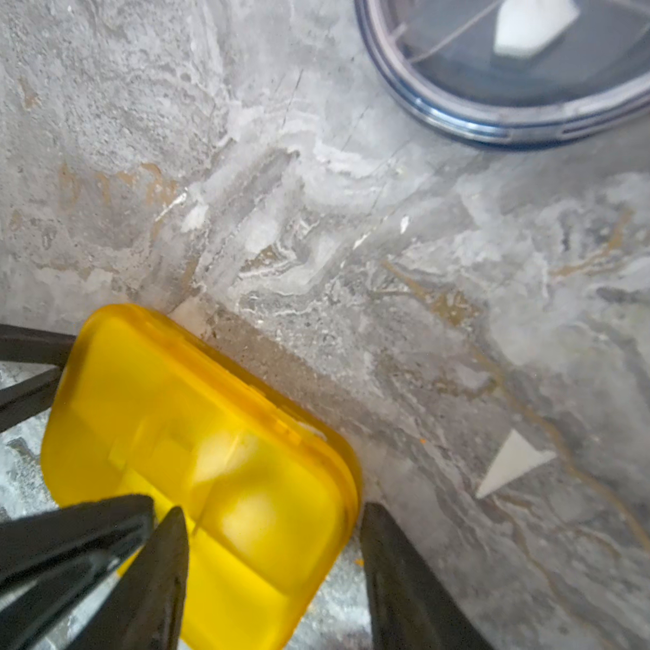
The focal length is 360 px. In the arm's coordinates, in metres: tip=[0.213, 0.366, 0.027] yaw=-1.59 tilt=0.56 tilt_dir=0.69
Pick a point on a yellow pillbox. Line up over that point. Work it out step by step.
Yellow pillbox: pixel (210, 450)
Going straight down, the gripper lands at: (283, 527)
Offset right in the image ~ -0.021 m
Offset up in the image ~ 0.017 m
Image right, in the arm's axes = (cos(yaw), sin(yaw)) = (cos(-1.59), sin(-1.59)) = (-0.019, -1.000)
Image up, in the arm's axes = (-sin(yaw), cos(yaw)) = (1.000, -0.019)
Move = offset right * image right + offset up * image up = -0.021 * (-0.019, -1.000) + 0.017 * (1.000, -0.019) = (0.017, 0.021) m
Goal = tip + move = (0.213, 0.366) + (0.017, 0.021) = (0.230, 0.387) m
Distance to move = sqrt(0.017**2 + 0.021**2) = 0.027 m
Lined up before moving (within 0.02 m)? 0.027 >= 0.02, so no
